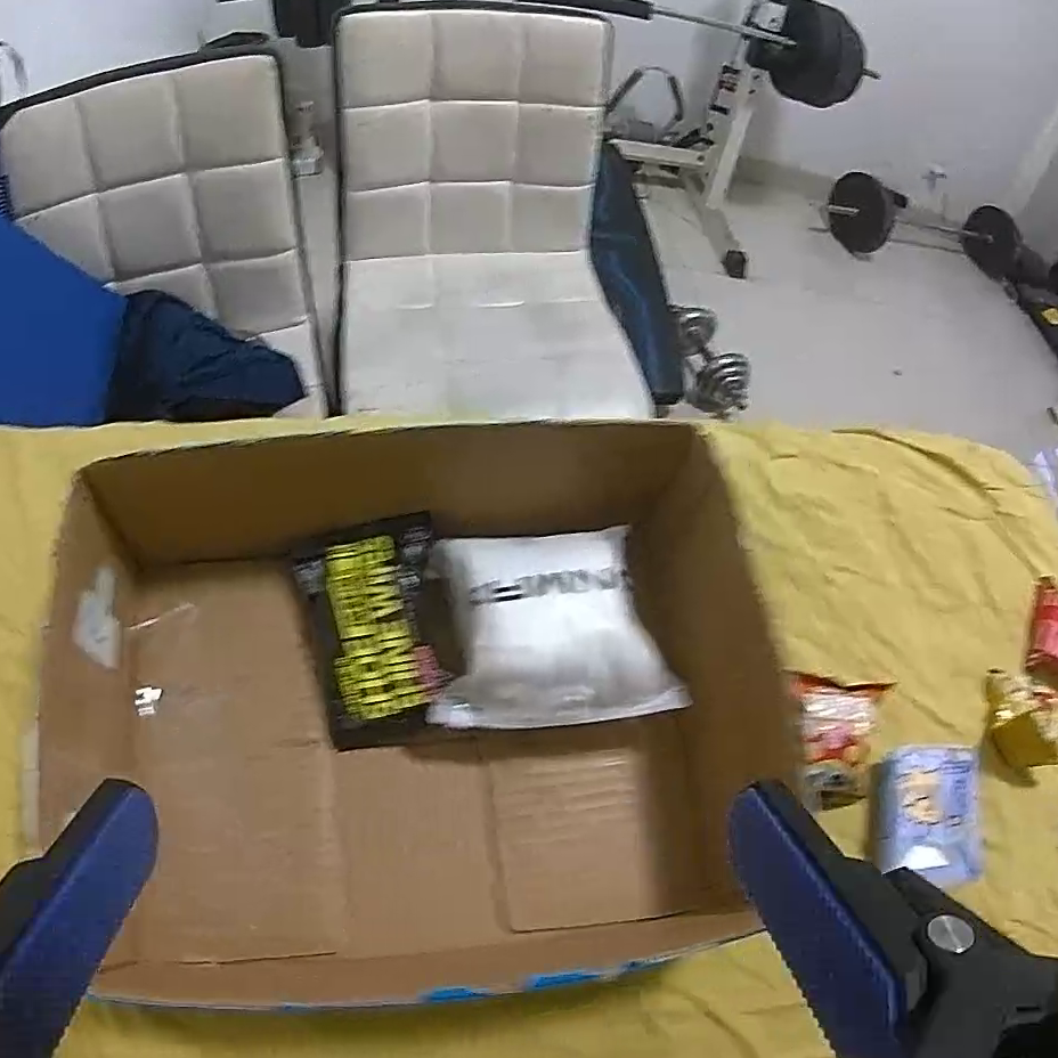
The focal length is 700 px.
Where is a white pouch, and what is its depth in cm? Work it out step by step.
Position in the image: (550, 633)
Edges: (545, 537), (560, 727)
Size in the image = sqrt((560 - 545)^2 + (727 - 537)^2) = 191 px
Real size: about 10.2 cm
Distance from the camera = focal length * real size / size in the image = 700 * 10.2 / 191 = 37.4 cm
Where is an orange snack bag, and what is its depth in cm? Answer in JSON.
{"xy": [835, 718], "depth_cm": 36.0}
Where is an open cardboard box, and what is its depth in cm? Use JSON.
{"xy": [743, 593], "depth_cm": 32.6}
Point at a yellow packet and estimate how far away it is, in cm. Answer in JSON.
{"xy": [1028, 730], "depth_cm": 35.9}
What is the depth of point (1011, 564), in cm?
46.0
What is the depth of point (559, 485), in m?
0.389
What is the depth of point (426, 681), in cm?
37.4
